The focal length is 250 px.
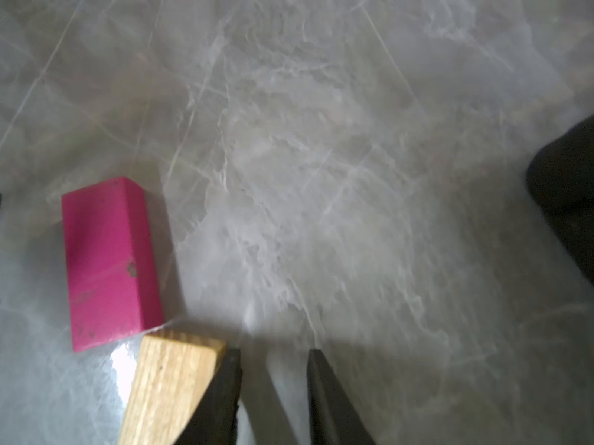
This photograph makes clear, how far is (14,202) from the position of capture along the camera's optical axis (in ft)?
0.361

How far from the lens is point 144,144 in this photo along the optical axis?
11.8 centimetres

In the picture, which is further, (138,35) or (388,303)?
(138,35)

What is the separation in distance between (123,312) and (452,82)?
17.3 cm

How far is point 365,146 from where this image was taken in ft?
0.394

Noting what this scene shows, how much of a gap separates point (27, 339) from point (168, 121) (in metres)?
0.111

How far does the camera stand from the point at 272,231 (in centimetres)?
11.0

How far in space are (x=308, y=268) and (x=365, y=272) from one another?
0.024 meters

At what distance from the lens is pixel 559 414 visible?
3.92 inches

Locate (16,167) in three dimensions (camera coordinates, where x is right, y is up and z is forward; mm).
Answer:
(-143, 26, 114)

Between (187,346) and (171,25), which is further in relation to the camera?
(171,25)

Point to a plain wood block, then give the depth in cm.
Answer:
(171, 389), 8.3 cm

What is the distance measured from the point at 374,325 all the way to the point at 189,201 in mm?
94

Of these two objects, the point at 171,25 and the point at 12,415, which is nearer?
the point at 12,415

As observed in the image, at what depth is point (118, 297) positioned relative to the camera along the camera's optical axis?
0.089 meters

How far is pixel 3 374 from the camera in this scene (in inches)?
3.73

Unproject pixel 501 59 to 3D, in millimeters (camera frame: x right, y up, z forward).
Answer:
(99, 74, 131)

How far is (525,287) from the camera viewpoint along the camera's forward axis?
0.357ft
